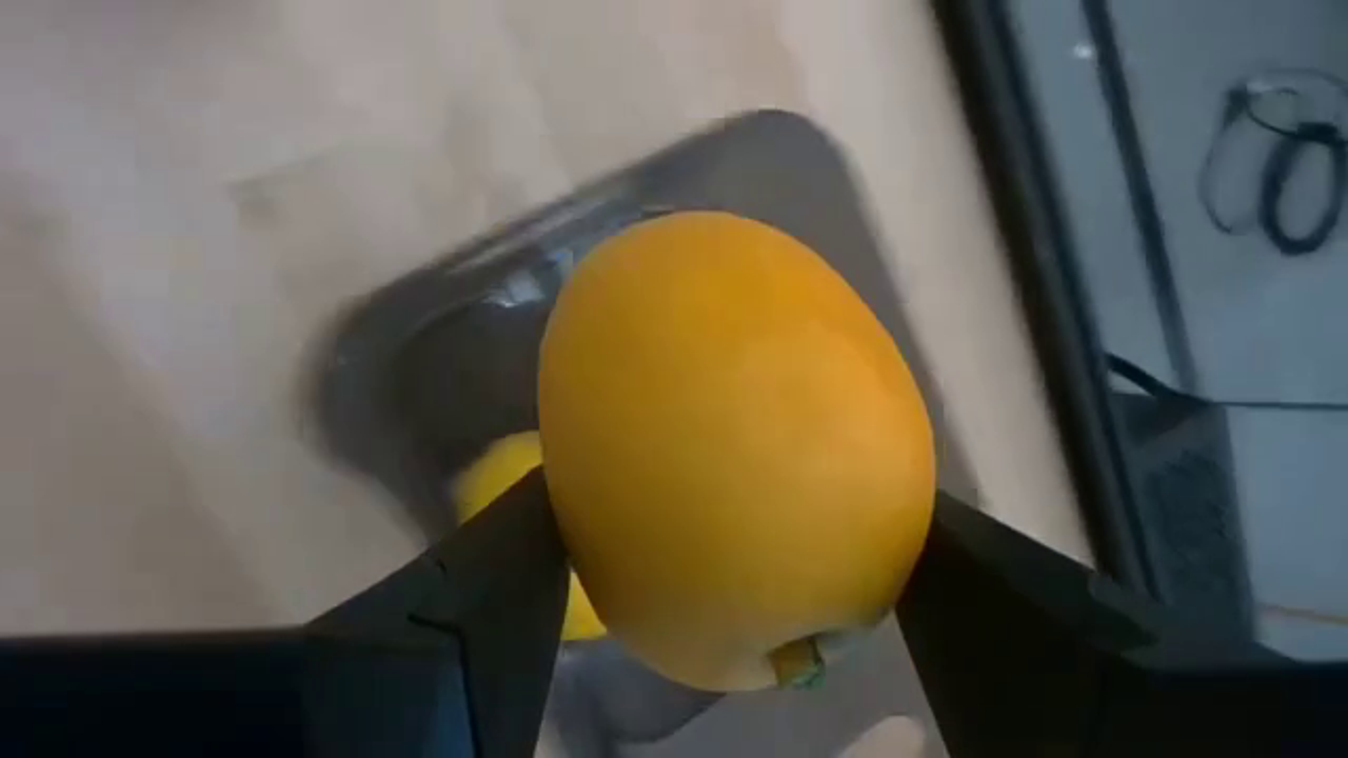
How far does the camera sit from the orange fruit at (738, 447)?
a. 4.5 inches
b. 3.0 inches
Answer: b
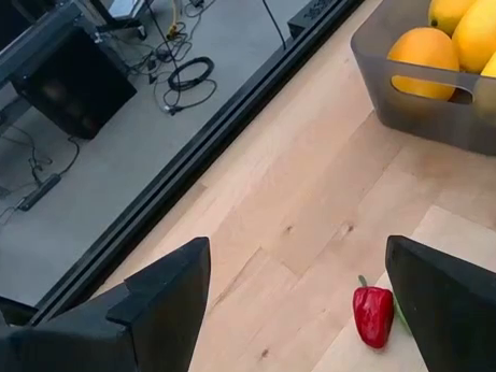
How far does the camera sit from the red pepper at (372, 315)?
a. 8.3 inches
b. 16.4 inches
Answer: a
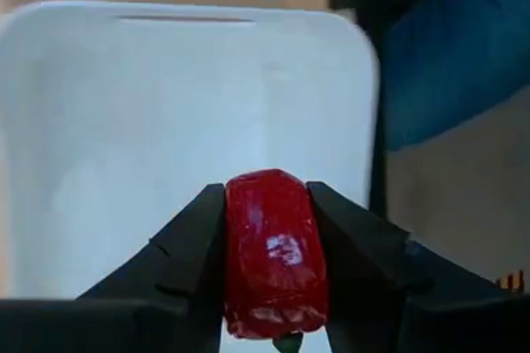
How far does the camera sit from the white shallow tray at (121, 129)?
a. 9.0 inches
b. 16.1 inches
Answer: a
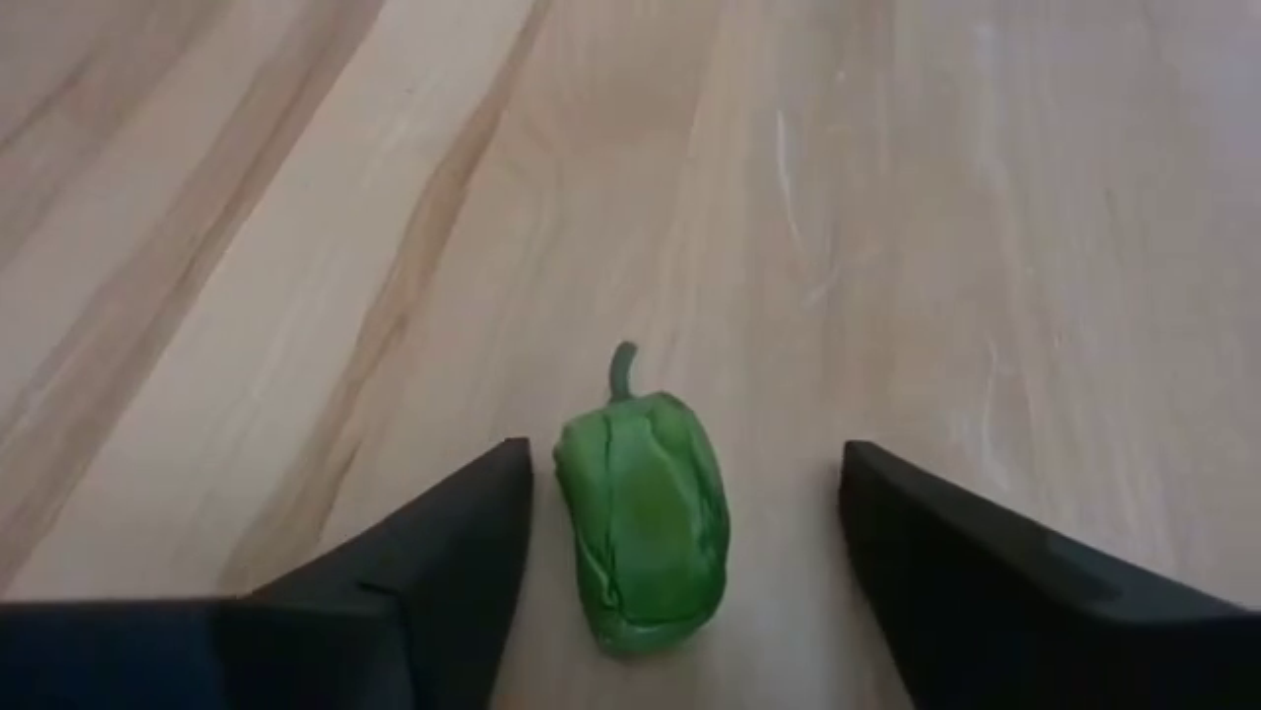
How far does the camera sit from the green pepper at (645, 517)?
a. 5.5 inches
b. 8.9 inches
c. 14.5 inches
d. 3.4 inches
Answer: d
